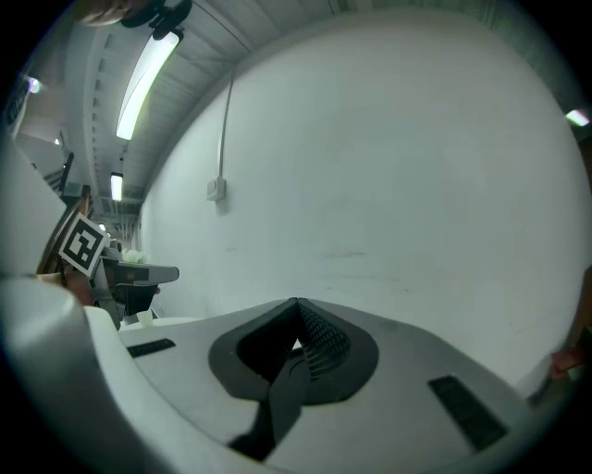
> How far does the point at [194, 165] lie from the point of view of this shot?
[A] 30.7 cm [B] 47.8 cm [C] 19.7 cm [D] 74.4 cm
D
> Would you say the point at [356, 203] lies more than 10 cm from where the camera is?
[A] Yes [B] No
A
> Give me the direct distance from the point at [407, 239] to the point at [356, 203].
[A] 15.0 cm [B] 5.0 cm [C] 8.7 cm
A
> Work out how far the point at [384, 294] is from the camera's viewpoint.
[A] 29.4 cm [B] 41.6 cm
A
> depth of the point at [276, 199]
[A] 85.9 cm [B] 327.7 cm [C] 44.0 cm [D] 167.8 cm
C
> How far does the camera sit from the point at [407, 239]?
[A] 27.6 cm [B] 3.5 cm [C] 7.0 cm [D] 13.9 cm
A
